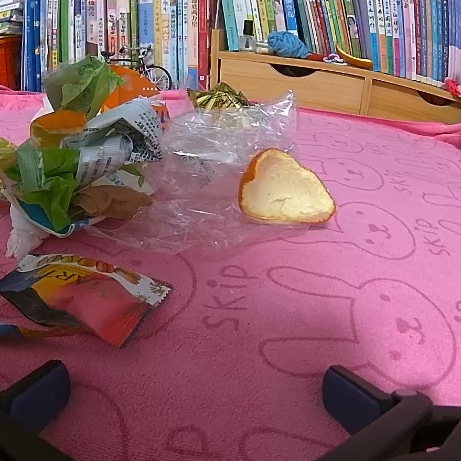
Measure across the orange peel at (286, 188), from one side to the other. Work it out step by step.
Actual span ~ 4.2 cm
Edge pixels: (286, 152), (286, 224)
Span in pixels = 224 - 152 = 72 px
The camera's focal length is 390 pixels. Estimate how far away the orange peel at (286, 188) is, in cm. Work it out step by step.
Distance from the camera = focal length * actual span / span in pixels = 390 * 4.2 / 72 = 22.8 cm
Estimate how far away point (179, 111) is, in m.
0.51
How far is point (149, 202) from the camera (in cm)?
22.2
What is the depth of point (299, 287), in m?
0.20
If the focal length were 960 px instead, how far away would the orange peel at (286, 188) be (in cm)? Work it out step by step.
Distance from the camera = focal length * actual span / span in pixels = 960 * 4.2 / 72 = 56.0 cm
